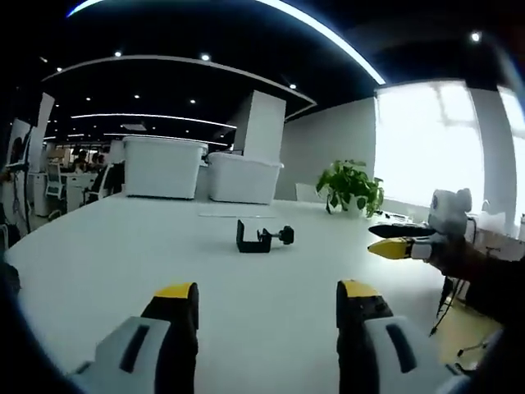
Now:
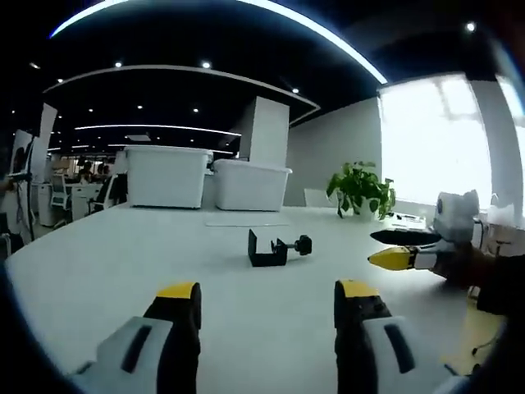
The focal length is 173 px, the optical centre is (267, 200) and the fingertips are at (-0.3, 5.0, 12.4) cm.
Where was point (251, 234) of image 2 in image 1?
[239, 224]
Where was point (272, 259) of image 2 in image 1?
[258, 247]
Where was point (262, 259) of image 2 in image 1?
[248, 247]
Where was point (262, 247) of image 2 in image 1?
[249, 235]
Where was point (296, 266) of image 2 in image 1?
[280, 254]
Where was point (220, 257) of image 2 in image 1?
[211, 246]
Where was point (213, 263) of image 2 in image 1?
[205, 252]
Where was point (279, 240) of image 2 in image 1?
[265, 229]
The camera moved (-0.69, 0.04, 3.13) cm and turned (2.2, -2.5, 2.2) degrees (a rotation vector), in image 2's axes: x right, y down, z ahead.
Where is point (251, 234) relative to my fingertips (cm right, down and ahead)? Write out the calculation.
Same point in image 1: (239, 224)
Lens distortion: small
Without the rotation = (239, 224) rotated by (-2.2, 2.5, -2.2) degrees = (248, 232)
Disparity in x = 248 - 251 = -3 px, too small to triangulate
Depth ≈ 27.4 cm
Right of the camera ≈ -2.6 cm
Down from the camera ≈ 5.6 cm
Offset = (right, down, depth) - fingertips = (-2.6, 5.6, 27.4) - (-0.3, 5.0, 12.4) = (-2.3, 0.6, 15.0) cm
Would the fingertips close on that exact spot? no
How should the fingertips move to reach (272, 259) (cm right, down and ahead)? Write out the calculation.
Same point in image 1: (258, 247)
Lens distortion: small
Without the rotation = (258, 247) rotated by (-2.2, 2.5, -2.2) degrees = (267, 254)
Disparity in x = 267 - 272 = -5 px, too small to triangulate
Depth ≈ 26.5 cm
Right of the camera ≈ 0.8 cm
Down from the camera ≈ 9.5 cm
Offset = (right, down, depth) - fingertips = (0.8, 9.5, 26.5) - (-0.3, 5.0, 12.4) = (1.1, 4.5, 14.1) cm
Would the fingertips close on that exact spot? no
